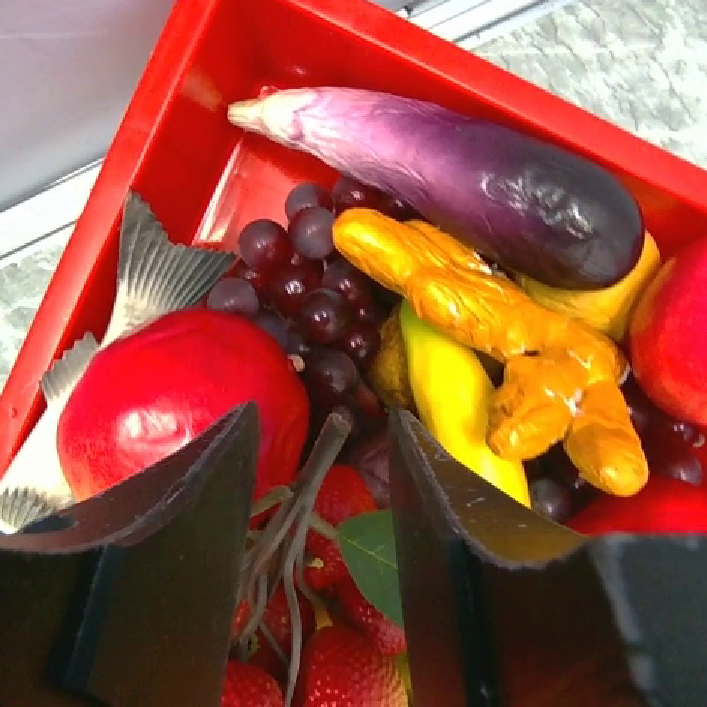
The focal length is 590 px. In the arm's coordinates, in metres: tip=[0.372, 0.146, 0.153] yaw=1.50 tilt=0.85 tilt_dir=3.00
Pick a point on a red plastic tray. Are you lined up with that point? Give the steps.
Red plastic tray: at (209, 177)
Going straight down, the gripper lands at: (315, 390)
Error right in the picture ≈ -0.048 m
Error up in the picture ≈ 0.093 m
Picture right, in the arm's axes = (cos(yaw), sin(yaw)) = (cos(1.50), sin(1.50)) = (0.071, 0.997)
Picture up, in the arm's axes = (-sin(yaw), cos(yaw)) = (-0.997, 0.071)
Move = error right * picture right + error up * picture up = -0.048 * (0.071, 0.997) + 0.093 * (-0.997, 0.071) = (-0.096, -0.041) m
Goal = tip + move = (0.372, 0.146) + (-0.096, -0.041) = (0.276, 0.105) m
Length of the move = sqrt((-0.096)^2 + (-0.041)^2) = 0.104 m
Lined up (within 0.02 m)? 0.104 >= 0.02, so no
